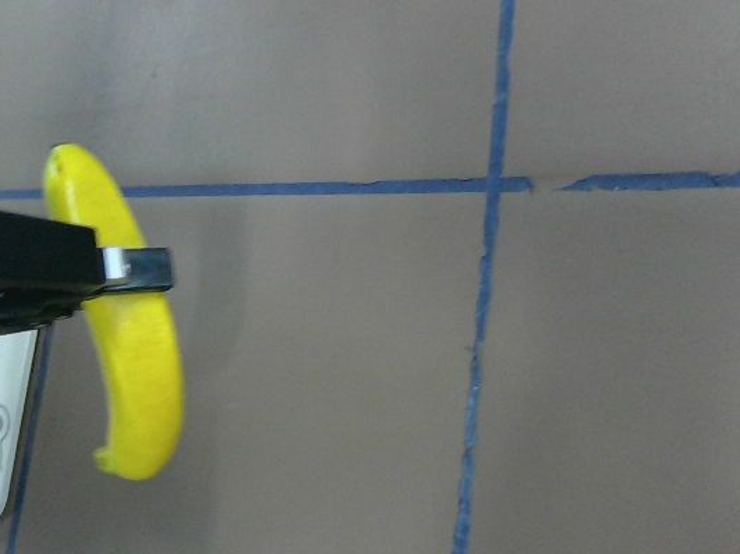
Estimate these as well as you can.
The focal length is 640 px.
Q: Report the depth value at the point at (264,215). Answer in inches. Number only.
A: 19.9
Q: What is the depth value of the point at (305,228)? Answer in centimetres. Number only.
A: 48.7
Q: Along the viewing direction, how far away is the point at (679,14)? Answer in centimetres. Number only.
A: 40.1
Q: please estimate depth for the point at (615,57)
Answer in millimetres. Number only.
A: 413
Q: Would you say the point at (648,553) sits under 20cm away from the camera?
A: No
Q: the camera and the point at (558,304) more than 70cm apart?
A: No
